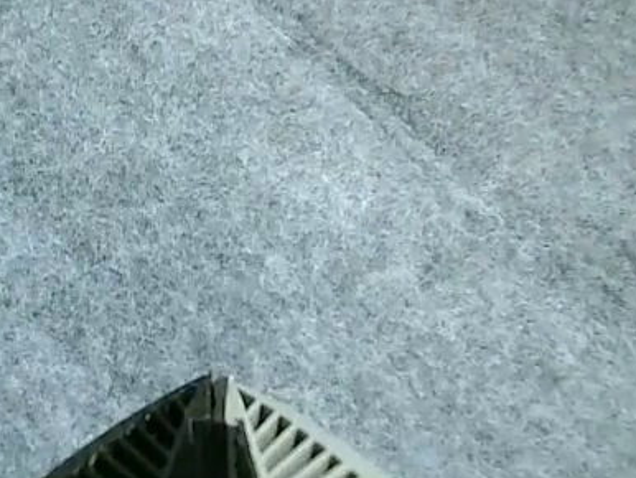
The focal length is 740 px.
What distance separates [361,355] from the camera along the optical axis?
16.9 cm

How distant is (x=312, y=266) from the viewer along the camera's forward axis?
6.83 inches

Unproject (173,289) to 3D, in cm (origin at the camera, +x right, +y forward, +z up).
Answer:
(-3.2, 16.5, -1.1)

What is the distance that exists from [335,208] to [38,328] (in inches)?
2.90

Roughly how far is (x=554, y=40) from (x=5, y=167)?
0.479 feet

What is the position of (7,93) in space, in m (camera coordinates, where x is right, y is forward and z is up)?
(-0.073, 0.173, 0.034)

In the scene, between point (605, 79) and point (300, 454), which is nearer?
point (300, 454)

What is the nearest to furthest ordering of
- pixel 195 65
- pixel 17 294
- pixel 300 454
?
1. pixel 300 454
2. pixel 17 294
3. pixel 195 65

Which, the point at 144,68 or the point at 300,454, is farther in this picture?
the point at 144,68

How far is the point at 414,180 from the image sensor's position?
18.7 cm

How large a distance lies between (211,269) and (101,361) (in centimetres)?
3.2

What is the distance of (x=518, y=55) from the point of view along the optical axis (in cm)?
20.6

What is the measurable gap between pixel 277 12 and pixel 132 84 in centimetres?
4.3

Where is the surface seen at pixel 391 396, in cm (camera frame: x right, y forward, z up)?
(1.6, 16.7, -3.5)

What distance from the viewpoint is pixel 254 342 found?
165 mm

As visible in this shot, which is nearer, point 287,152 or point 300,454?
point 300,454

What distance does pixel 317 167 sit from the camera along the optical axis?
182 mm

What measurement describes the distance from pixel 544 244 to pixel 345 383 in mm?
62

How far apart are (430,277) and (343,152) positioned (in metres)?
0.037

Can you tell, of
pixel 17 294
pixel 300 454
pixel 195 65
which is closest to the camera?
pixel 300 454

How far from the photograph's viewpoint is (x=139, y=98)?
179mm

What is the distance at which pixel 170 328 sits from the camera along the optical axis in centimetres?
16.2

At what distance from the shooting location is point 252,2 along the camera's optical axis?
0.195m
